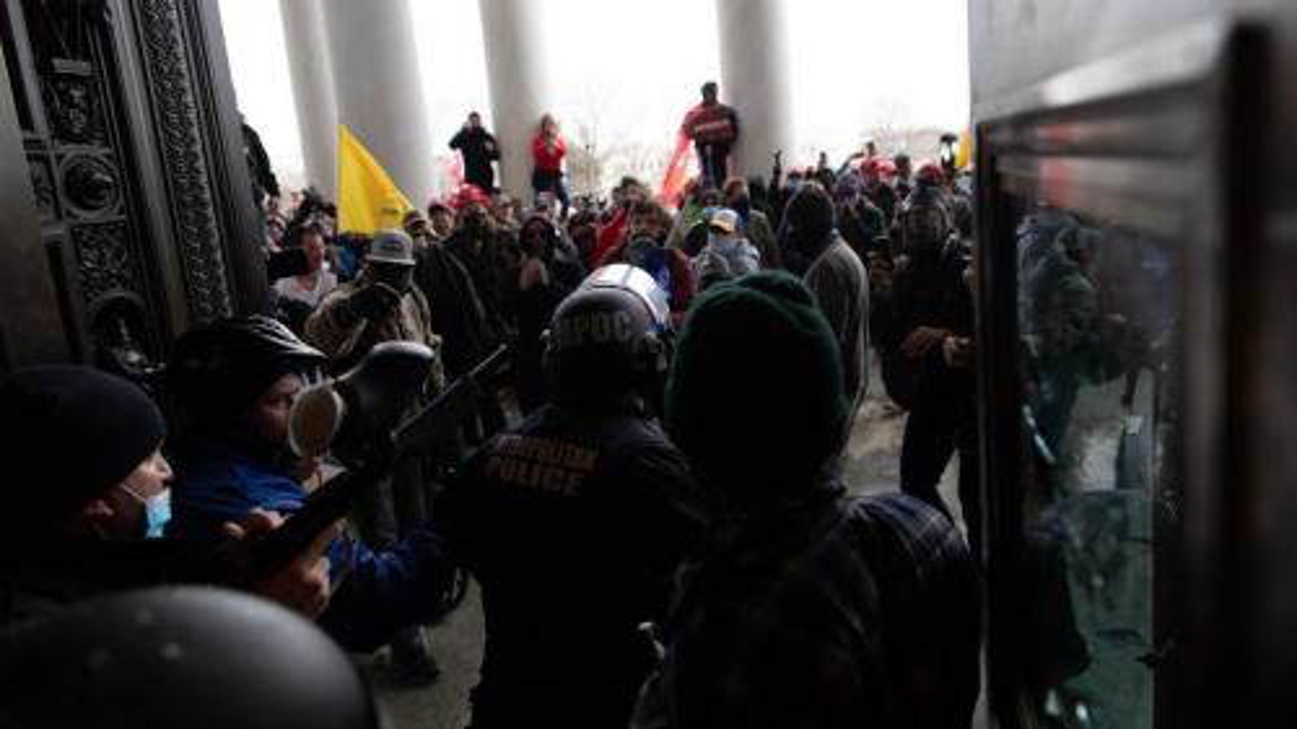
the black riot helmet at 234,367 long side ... 1ft
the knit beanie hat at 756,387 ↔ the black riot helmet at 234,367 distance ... 4ft
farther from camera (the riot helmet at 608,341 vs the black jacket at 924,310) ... The black jacket
